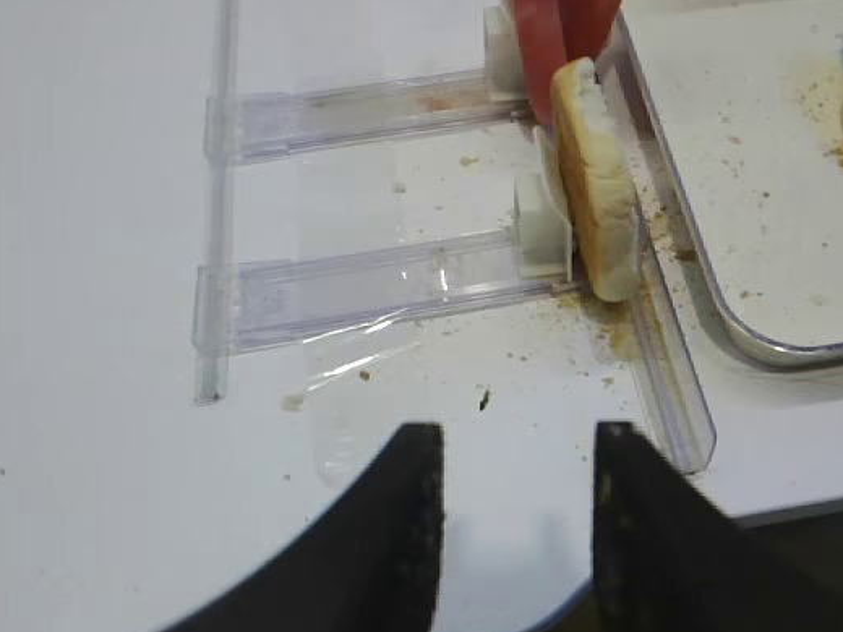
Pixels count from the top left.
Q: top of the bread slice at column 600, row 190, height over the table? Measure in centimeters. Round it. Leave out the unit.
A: 9
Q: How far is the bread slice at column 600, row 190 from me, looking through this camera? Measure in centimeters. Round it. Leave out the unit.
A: 25
